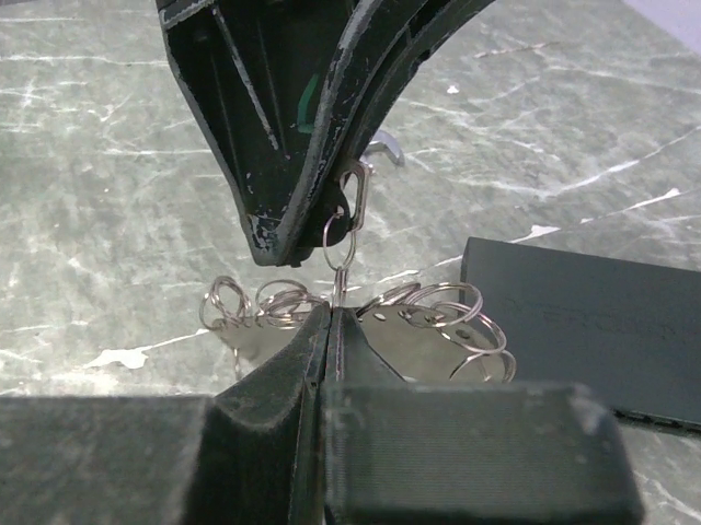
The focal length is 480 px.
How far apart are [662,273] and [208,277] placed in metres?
0.292

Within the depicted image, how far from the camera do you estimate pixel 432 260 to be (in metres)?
0.330

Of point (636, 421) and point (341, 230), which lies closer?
point (341, 230)

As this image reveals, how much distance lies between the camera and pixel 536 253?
0.992 feet

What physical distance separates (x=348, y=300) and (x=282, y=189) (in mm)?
170

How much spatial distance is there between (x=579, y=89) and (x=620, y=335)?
0.926 feet

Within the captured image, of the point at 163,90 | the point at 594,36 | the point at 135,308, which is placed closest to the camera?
the point at 135,308

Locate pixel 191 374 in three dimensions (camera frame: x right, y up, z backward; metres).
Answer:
(-0.094, -0.066, -0.282)

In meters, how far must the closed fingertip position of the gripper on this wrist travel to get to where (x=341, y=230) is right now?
0.029

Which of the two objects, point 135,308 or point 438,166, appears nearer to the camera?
point 135,308

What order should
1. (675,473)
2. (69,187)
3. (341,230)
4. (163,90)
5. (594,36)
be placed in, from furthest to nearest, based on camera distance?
(594,36), (163,90), (69,187), (675,473), (341,230)

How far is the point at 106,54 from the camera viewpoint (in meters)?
0.487

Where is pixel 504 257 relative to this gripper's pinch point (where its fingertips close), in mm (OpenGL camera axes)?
(102, 21, -151)

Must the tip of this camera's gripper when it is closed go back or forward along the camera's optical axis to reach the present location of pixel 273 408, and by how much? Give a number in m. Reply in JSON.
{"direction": "back", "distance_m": 0.078}

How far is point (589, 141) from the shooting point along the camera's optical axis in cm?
40.4

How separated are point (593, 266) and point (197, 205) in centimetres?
28.0

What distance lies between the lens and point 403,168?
384mm

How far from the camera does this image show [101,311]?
1.007 feet

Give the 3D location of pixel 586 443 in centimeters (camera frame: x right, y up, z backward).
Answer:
(1.6, -1.2, -3.2)

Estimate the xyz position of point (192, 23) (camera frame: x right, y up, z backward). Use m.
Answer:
(-0.045, 0.068, -0.135)

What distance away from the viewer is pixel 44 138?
0.409 m

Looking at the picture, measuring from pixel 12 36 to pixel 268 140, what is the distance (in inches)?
21.14

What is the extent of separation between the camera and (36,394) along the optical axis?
275 millimetres

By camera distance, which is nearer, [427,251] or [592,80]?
[427,251]

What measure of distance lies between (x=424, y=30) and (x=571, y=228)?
0.263m

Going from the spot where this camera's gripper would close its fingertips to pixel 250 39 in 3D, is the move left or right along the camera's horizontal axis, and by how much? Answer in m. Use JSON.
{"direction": "left", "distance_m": 0.024}

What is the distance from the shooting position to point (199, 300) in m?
0.312
